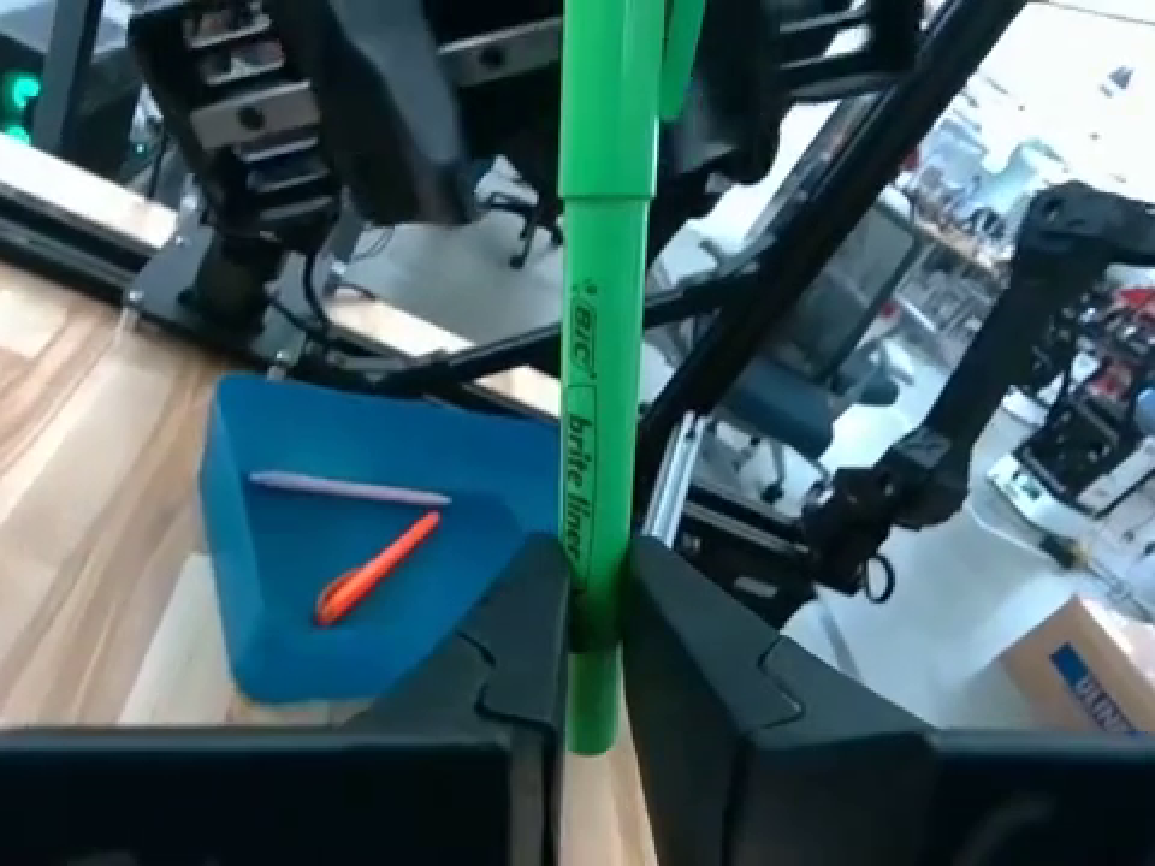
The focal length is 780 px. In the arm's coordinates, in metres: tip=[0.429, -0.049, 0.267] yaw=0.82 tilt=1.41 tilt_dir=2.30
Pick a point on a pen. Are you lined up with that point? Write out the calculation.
Pen: pixel (602, 362)
Going straight down, the gripper lands: below the picture
Gap right in the picture ~ -0.016 m
Gap up in the picture ~ 0.001 m
Picture right, in the arm's axes = (cos(yaw), sin(yaw)) = (cos(0.82), sin(0.82)) = (0.682, 0.731)
Picture up, in the arm's axes = (-sin(yaw), cos(yaw)) = (-0.731, 0.682)
Move = gap right * picture right + gap up * picture up = -0.016 * (0.682, 0.731) + 0.001 * (-0.731, 0.682) = (-0.012, -0.011) m
New position = tip + move = (0.429, -0.049) + (-0.012, -0.011) = (0.417, -0.060) m
Length of the move = sqrt((-0.012)**2 + (-0.011)**2) = 0.016 m
Lined up (within 0.02 m)? 0.016 < 0.02, so yes
